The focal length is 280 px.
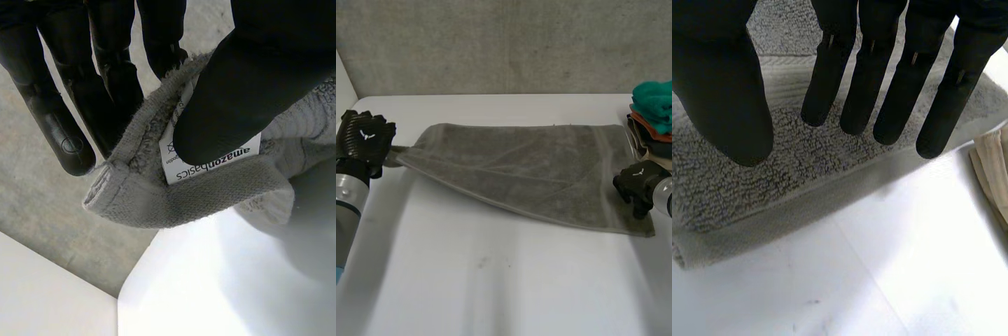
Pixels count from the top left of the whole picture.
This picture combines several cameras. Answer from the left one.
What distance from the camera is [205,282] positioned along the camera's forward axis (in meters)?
0.36

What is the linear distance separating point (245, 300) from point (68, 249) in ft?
1.54

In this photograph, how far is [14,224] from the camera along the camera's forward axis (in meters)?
0.60

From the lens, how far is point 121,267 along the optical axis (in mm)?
655

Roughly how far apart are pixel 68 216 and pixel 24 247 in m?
0.12

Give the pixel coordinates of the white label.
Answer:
[214,162]

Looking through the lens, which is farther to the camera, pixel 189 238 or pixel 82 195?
pixel 82 195

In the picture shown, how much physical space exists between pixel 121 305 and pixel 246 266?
378 mm

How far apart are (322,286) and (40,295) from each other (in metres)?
0.46

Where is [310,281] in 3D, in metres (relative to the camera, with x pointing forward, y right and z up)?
(0.230, 0.116, -0.093)

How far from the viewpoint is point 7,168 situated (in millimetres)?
587

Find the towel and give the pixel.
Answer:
(136, 188)

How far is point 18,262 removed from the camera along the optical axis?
1.719 feet

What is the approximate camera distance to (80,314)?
500mm

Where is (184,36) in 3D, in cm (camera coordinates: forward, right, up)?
(64.0, 3.8, 30.6)

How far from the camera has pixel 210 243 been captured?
0.41 m

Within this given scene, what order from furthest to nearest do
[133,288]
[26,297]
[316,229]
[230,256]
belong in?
1. [133,288]
2. [26,297]
3. [230,256]
4. [316,229]

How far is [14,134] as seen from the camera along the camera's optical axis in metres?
0.58

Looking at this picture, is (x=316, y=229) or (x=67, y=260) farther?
(x=67, y=260)
